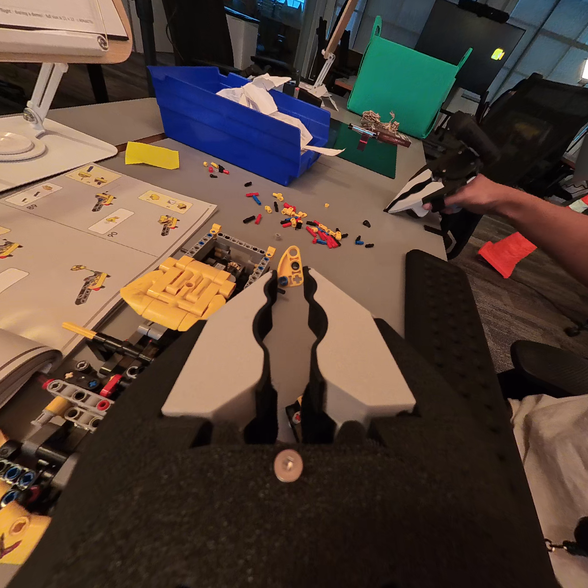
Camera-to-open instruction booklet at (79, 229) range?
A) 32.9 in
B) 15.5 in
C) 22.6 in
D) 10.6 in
D

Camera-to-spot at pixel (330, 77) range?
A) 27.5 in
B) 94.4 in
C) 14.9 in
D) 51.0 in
B

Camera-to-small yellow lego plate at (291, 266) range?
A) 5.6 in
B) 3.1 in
A

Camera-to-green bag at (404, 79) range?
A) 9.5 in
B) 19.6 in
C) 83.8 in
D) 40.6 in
D

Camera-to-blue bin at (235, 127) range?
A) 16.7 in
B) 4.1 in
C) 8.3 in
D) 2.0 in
A

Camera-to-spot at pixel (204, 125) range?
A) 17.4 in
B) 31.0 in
A

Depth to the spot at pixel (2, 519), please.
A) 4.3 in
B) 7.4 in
A

